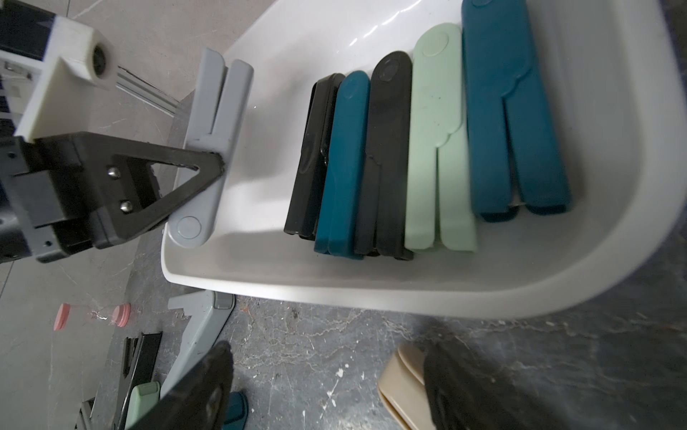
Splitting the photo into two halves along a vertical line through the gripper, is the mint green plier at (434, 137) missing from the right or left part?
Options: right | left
left
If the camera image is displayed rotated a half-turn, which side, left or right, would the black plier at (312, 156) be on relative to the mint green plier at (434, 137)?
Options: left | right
right
